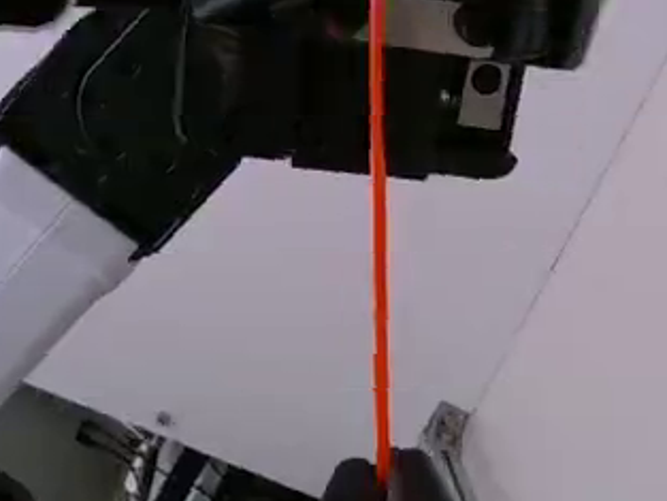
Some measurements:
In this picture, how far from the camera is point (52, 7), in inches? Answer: 5.2
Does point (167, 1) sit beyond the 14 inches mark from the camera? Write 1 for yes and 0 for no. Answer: 0
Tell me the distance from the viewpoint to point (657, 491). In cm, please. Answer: 58.4
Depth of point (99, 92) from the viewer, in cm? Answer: 22.2
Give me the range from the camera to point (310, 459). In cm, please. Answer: 91.8
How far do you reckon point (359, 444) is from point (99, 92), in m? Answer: 0.741
